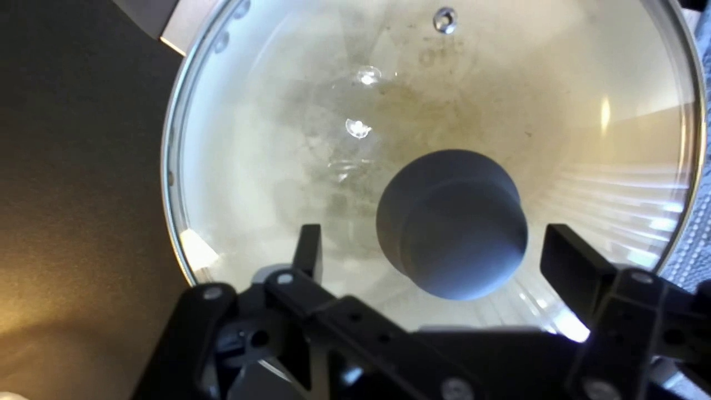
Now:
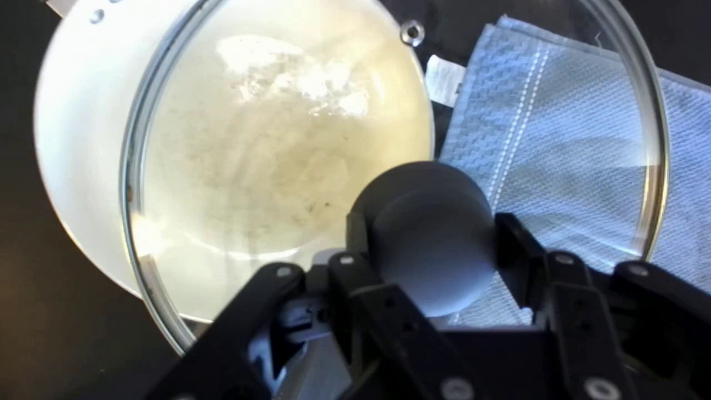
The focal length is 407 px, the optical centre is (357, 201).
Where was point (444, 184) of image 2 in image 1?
moved
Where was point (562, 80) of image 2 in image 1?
out of view
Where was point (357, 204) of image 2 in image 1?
moved
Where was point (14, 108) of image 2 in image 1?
[128, 158]
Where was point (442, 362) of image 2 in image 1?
on the gripper
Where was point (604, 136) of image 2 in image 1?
out of view
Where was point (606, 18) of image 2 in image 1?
out of view
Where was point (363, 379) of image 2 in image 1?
on the gripper
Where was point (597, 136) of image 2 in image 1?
out of view
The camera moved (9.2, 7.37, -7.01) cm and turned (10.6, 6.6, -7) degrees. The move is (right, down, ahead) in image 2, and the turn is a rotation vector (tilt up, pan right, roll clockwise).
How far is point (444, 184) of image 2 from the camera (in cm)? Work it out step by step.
Same point in image 1: it moved, so can't triangulate
Depth by eye ≈ 16.1 cm
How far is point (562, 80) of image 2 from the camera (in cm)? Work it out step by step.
Same point in image 1: out of view, so can't triangulate
Depth by eye ≈ 36.2 cm
